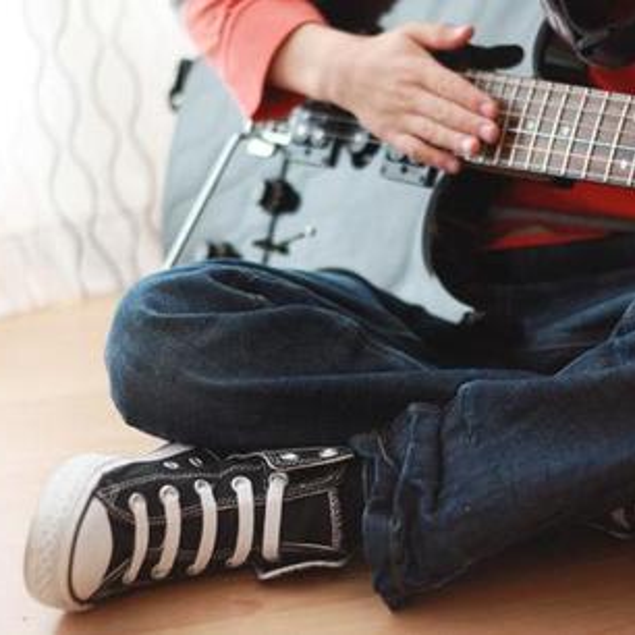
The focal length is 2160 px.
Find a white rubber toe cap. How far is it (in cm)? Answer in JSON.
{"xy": [92, 553], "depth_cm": 136.4}
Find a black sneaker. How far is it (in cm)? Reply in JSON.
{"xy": [187, 519], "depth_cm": 139.3}
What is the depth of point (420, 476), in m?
1.361
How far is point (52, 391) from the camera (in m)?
1.786
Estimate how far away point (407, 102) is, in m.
1.519
